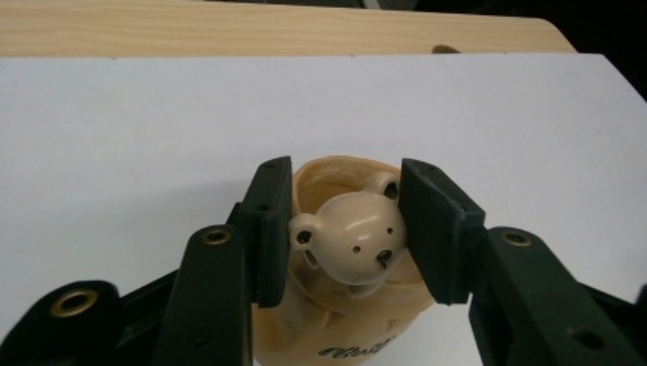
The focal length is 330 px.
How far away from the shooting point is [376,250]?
0.097 m

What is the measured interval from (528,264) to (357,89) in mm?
250

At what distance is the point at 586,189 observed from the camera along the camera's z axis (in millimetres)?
316

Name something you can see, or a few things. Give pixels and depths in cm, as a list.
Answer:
- tan round cup (336, 336): 13.0 cm

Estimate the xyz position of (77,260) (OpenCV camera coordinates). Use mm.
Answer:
(-134, 42, 179)

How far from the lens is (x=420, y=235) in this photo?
0.097 m

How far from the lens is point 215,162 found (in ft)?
0.744

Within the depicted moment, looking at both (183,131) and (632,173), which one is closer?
(183,131)

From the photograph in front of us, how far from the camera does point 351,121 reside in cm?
27.7

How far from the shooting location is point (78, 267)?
0.177 meters

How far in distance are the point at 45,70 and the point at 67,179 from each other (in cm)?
8.8

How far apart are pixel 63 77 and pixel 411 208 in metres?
0.254

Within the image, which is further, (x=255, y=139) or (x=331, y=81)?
(x=331, y=81)

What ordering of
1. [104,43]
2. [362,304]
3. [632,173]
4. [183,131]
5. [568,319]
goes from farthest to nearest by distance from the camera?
[632,173]
[104,43]
[183,131]
[362,304]
[568,319]

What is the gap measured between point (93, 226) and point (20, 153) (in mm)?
65

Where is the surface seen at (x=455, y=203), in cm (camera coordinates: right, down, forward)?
(3.3, 0.5, 8.2)

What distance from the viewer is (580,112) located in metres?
0.374

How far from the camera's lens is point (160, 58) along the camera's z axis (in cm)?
25.5
